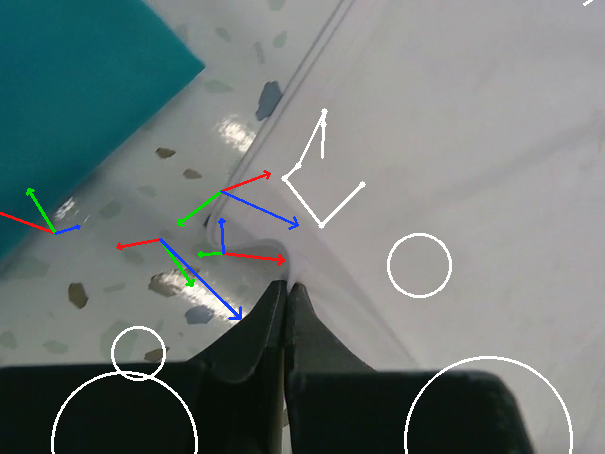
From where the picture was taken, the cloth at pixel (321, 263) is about 0.229 metres away.
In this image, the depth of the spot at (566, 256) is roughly 0.316 metres.
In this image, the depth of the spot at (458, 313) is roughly 0.283 metres.
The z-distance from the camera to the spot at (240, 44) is 0.183 metres.
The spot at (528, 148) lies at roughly 0.271 metres from the camera.
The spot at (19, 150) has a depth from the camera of 0.140 metres.
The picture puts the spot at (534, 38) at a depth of 0.249 metres.
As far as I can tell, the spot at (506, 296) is 0.299 metres from the camera.
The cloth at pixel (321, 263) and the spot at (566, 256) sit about 0.233 metres from each other.
